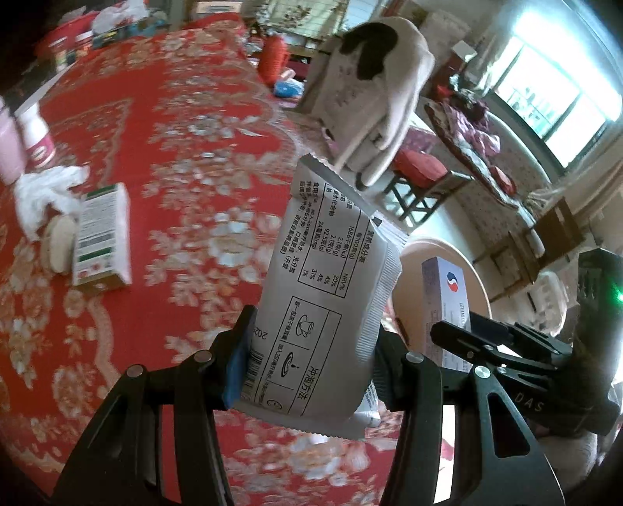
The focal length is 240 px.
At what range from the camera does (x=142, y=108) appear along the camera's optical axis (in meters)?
0.28

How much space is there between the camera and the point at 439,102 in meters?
1.96

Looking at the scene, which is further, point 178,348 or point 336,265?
point 178,348

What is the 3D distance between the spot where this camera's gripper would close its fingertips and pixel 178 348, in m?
0.12

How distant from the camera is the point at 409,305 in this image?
0.55 m

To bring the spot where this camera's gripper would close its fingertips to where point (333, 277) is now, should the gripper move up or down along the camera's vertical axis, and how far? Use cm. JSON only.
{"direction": "up", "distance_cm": 2.6}

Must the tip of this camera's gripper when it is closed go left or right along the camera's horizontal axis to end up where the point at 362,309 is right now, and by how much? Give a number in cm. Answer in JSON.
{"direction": "right", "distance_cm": 2.1}

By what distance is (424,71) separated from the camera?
465 millimetres

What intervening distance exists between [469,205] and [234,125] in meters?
2.26

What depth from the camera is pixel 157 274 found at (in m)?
0.18

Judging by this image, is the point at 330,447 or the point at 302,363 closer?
the point at 302,363

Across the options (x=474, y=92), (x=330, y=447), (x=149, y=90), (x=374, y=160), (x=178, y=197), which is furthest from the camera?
(x=474, y=92)

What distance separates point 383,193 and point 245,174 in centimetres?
148.6

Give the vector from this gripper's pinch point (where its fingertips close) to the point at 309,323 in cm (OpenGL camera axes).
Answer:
(0.1, 0.9, 4.3)

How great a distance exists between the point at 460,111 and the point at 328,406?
9.203ft

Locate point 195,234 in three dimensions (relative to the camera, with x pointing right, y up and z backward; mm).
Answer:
(-108, 19, -213)

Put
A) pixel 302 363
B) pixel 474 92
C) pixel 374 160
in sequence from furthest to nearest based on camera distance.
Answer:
pixel 474 92, pixel 374 160, pixel 302 363

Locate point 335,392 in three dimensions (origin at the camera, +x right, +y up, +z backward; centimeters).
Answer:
(1.1, -5.5, -8.3)

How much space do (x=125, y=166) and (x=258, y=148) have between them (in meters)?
0.18

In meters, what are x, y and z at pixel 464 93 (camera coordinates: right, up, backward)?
(1.884, 1.924, -1.926)

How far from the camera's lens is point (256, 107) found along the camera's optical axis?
356 mm

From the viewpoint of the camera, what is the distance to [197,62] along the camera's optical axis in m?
0.42

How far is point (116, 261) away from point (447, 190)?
157.1 centimetres

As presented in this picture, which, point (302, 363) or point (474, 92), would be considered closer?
point (302, 363)

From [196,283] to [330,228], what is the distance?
148 mm

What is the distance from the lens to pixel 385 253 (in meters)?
0.09

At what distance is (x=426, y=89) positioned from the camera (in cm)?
231.5
